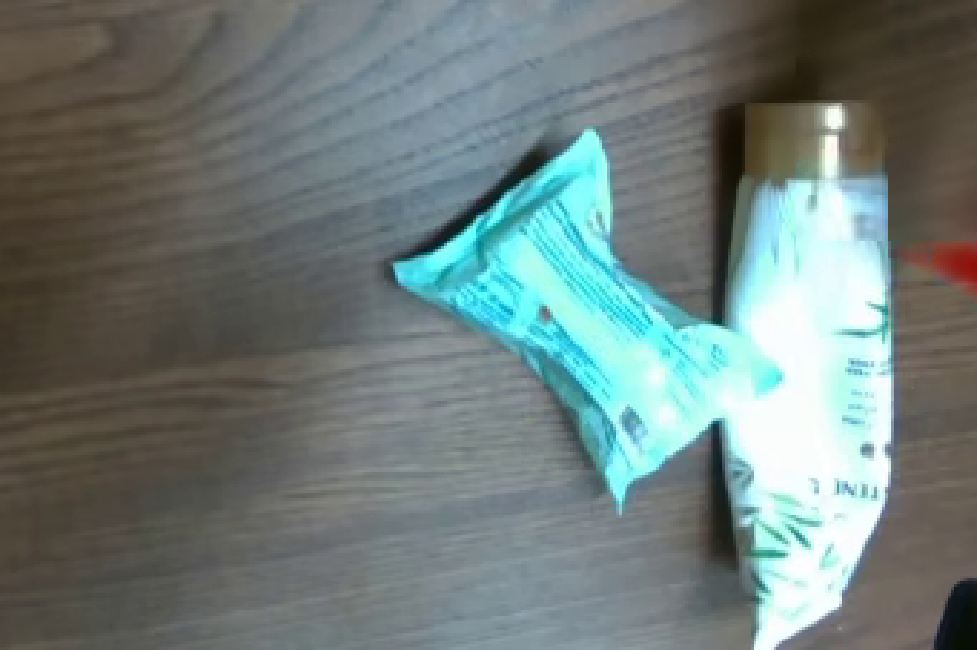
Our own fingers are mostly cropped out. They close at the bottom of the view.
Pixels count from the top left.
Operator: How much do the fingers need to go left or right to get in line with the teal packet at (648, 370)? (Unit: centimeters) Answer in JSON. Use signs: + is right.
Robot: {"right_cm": 7.6}
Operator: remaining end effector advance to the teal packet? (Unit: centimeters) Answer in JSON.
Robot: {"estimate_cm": 21.4}
